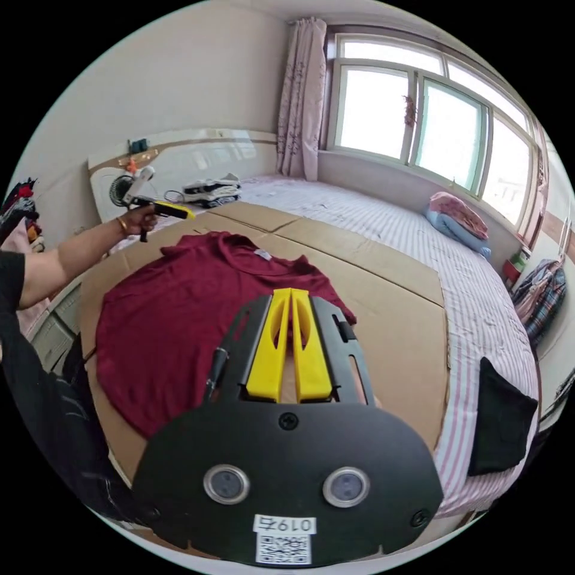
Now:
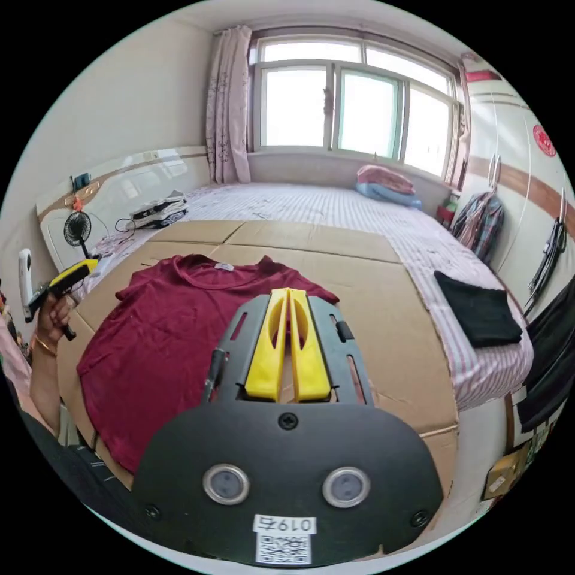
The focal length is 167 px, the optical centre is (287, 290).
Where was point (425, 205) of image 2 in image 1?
[493, 256]
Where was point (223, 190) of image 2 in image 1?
[285, 183]
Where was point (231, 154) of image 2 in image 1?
[301, 147]
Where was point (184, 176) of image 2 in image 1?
[253, 160]
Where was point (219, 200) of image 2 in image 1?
[276, 192]
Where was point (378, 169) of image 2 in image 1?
[454, 200]
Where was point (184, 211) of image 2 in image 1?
[236, 197]
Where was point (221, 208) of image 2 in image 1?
[274, 202]
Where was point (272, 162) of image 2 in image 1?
[343, 165]
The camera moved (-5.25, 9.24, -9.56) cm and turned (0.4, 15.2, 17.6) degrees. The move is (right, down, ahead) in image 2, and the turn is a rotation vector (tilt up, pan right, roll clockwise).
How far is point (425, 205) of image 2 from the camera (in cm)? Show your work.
Match in image 1: (493, 256)
Lens distortion: too large to triangulate
Estimated depth ≈ 159.5 cm
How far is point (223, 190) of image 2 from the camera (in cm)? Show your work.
Match in image 1: (285, 183)
Lens distortion: too large to triangulate
Estimated depth ≈ 148.8 cm
